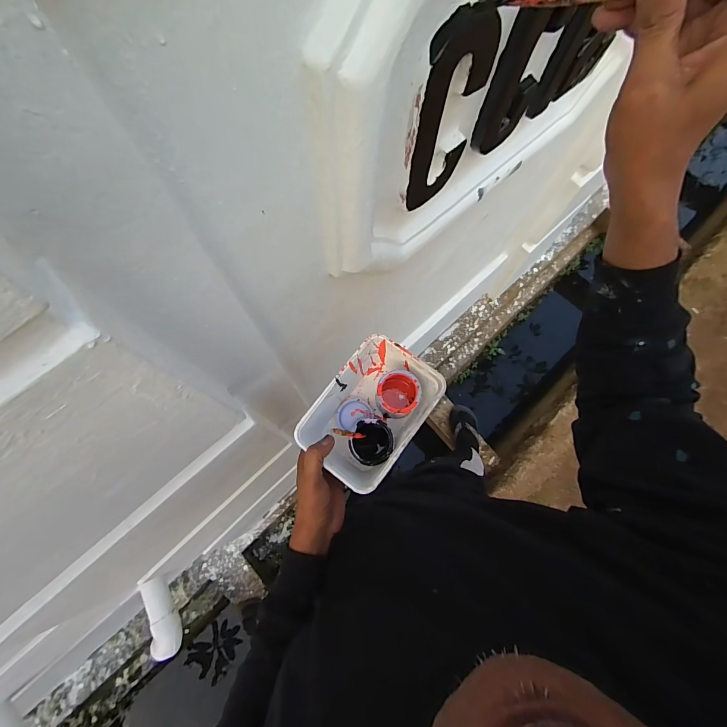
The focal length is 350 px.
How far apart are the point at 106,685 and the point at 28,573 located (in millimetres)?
1417

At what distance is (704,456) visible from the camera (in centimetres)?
26.5

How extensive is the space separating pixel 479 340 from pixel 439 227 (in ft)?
3.862

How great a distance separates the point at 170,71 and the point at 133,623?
5.360 feet

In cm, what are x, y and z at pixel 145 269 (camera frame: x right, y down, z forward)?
(-14.2, -6.2, 23.0)

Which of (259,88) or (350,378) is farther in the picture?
(350,378)

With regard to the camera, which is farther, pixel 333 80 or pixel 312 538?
pixel 312 538

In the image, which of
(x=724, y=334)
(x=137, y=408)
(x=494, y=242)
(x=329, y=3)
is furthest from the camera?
(x=724, y=334)

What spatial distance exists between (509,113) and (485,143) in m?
0.042

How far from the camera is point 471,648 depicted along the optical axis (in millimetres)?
339

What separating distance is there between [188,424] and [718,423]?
1814 millimetres

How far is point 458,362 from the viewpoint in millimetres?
1640

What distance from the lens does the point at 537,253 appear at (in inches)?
63.46

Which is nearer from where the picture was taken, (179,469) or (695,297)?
(179,469)

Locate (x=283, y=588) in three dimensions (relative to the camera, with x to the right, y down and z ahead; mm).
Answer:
(-92, 259, 407)

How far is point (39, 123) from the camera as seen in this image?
0.474 ft

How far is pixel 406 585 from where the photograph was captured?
1.246 feet

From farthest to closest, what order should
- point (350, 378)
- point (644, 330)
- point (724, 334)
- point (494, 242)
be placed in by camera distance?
point (724, 334)
point (494, 242)
point (350, 378)
point (644, 330)

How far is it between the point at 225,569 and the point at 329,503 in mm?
1118

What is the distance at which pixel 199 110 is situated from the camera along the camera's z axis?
20.4cm

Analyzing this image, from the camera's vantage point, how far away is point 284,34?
0.204 metres

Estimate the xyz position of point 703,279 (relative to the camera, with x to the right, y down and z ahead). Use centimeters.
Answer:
(137.0, -33.7, 142.3)

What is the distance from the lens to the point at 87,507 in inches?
12.30
